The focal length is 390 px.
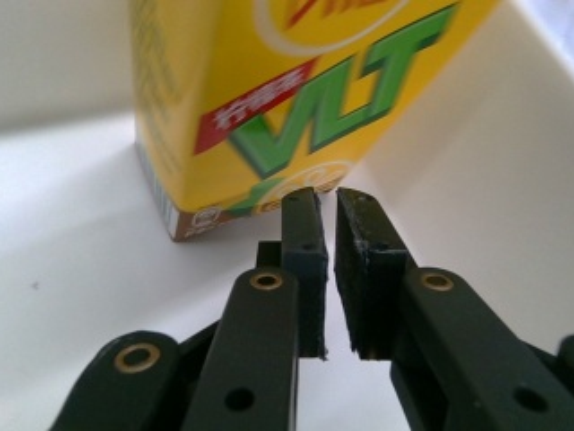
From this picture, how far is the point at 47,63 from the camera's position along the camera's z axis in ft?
0.376

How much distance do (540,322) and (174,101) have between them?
12.1 cm

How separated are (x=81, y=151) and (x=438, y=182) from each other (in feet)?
0.403

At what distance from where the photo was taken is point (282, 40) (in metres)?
0.065

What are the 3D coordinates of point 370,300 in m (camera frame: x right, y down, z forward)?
(0.017, 0.017, 0.080)

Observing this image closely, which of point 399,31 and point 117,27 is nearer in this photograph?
point 399,31

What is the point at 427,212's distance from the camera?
0.142 meters

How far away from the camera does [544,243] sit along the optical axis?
0.361 ft

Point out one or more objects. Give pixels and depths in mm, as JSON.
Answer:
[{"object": "carton", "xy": [284, 99], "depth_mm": 80}]

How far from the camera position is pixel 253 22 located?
5.8cm

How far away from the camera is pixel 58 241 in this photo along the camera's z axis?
11.9 centimetres

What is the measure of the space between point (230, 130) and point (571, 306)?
0.344 ft

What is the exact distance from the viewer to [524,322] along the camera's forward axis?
0.122 meters

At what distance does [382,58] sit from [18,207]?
0.114m

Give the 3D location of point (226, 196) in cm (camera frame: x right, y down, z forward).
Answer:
(-1.7, -0.5, 11.1)

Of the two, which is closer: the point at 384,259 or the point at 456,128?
the point at 384,259

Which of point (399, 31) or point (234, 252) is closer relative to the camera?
point (399, 31)

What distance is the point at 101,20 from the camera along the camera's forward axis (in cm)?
11.1
